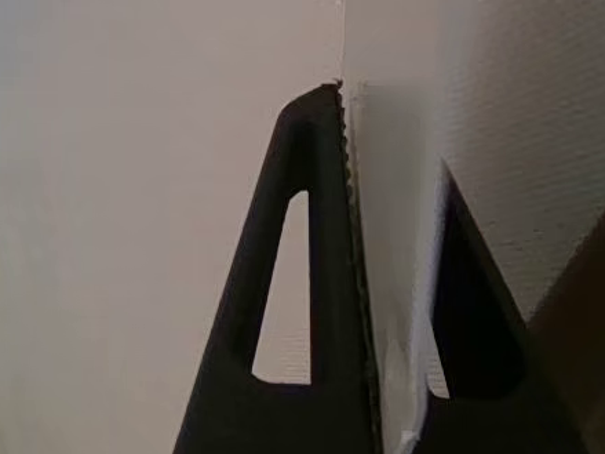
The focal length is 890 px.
Distance from camera: which is greater, the spot at 58,439 or the spot at 152,429? Return JSON.

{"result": "spot at 58,439"}

Is it the spot at 164,305 or the spot at 33,209 that's closer to the camera? Return JSON.

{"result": "spot at 164,305"}

Does the spot at 33,87 lie beyond 45 inches of the camera? Return JSON.

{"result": false}

Depth of the spot at 59,399 from the viewer (inches)? Return JSON.

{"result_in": 26.0}

distance from camera to the spot at 4,453 (inches)? Return JSON.

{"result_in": 40.1}

How far off is the spot at 59,399 from the spot at 33,87 (inches)? Return JSON.

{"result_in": 9.5}

What's the 3D distance the spot at 152,429 to the spot at 164,305 (inches)? Return JSON.

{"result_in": 3.2}

